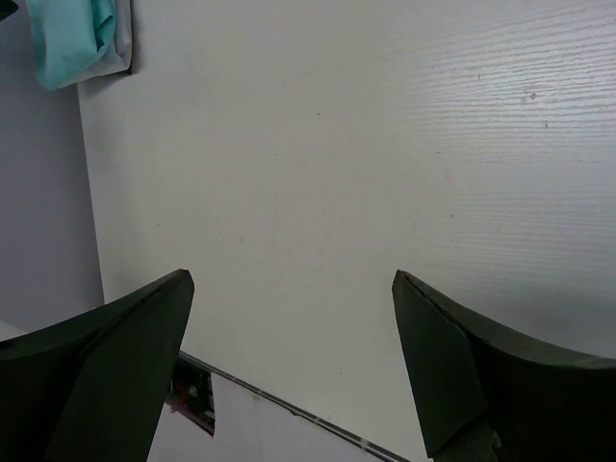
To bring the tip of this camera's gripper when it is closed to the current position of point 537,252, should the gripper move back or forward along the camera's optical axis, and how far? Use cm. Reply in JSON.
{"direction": "forward", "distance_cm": 12.3}

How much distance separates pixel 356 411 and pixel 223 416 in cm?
25.5

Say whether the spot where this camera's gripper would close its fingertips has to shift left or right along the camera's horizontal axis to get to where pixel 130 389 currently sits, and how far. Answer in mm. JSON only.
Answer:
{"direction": "left", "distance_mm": 40}

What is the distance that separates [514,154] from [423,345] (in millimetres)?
217

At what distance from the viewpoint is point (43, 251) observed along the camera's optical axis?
0.743 m

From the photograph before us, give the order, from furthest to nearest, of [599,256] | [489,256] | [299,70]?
[299,70] > [489,256] > [599,256]

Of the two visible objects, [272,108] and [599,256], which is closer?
[599,256]

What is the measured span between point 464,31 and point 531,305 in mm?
212

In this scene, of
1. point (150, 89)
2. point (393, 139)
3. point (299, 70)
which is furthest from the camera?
point (150, 89)

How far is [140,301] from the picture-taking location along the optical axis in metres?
0.105

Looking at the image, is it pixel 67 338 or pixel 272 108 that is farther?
pixel 272 108

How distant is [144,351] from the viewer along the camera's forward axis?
106 mm

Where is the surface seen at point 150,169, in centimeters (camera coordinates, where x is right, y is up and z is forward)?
(-25.0, 10.6, 59.5)

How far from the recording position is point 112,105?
642mm

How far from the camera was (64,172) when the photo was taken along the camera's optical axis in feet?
2.486

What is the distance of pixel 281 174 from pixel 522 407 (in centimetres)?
37.7

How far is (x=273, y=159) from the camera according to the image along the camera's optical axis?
42.2 cm

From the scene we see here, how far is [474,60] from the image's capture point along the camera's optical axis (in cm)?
27.9

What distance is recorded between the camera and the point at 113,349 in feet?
0.292

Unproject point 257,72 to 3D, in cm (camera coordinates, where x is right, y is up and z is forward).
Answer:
(-5.7, 18.3, 41.8)

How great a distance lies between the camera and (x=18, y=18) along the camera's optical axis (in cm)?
67.8

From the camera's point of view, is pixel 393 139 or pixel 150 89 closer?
pixel 393 139

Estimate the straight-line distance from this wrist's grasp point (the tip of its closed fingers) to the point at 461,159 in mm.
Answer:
209

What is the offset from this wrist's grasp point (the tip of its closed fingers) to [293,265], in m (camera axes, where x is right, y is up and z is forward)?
(-0.011, -0.016, 0.280)

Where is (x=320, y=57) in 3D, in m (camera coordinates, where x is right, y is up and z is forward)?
(0.011, 0.174, 0.364)

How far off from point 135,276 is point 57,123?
0.353 metres

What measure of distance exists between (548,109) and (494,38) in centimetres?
6.5
